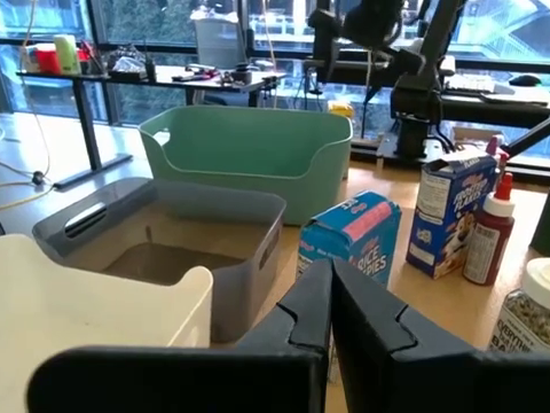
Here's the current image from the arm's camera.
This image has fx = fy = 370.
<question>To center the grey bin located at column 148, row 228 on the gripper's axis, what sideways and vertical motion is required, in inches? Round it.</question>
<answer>You'd move 7 in to the left and 5 in down.</answer>
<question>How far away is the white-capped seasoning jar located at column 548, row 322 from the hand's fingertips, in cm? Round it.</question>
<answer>Approximately 19 cm.</answer>
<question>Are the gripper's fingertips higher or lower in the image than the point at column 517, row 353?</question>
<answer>The gripper's fingertips are higher in the image.</answer>
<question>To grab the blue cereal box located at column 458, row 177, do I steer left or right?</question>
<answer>Should be right.</answer>
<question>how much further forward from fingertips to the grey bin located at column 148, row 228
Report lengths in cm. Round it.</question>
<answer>Looks like 31 cm.</answer>
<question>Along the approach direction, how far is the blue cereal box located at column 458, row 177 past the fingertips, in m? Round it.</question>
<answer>Looks like 0.25 m.</answer>
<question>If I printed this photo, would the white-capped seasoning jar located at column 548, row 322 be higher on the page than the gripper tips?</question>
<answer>No.</answer>
